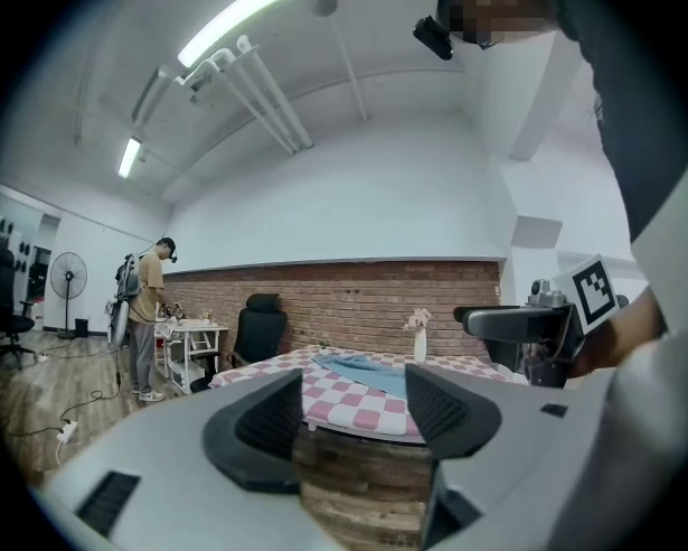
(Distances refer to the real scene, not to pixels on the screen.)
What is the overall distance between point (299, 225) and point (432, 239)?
1.087 metres

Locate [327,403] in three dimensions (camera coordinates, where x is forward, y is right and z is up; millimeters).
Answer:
(459, -58, -409)

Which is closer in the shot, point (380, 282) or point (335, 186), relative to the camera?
point (380, 282)

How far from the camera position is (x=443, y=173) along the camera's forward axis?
111.8cm

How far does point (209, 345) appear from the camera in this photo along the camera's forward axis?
146.7 cm

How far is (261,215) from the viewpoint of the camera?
1655mm

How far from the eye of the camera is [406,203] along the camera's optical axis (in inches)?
45.99

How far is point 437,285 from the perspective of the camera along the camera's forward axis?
1.111m

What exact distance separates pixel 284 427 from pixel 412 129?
2083mm

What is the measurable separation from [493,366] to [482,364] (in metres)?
0.306

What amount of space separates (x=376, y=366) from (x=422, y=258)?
75.8cm

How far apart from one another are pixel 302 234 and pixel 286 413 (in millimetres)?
1444

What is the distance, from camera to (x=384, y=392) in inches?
21.29

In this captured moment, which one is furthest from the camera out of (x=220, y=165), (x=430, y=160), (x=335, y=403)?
(x=220, y=165)

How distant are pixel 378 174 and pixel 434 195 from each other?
502 millimetres

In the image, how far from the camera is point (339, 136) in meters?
1.573

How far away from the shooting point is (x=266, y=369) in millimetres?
700

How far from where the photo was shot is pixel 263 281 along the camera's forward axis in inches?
64.27

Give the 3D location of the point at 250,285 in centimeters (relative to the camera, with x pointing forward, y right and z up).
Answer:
(169.2, -101.0, -9.7)

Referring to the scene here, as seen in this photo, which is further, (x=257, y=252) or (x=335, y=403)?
(x=257, y=252)

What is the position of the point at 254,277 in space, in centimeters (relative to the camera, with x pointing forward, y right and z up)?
(168.9, -95.2, -1.3)

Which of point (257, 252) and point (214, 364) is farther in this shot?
point (257, 252)

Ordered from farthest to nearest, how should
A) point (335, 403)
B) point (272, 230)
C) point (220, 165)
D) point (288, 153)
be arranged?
point (220, 165) > point (288, 153) > point (272, 230) > point (335, 403)
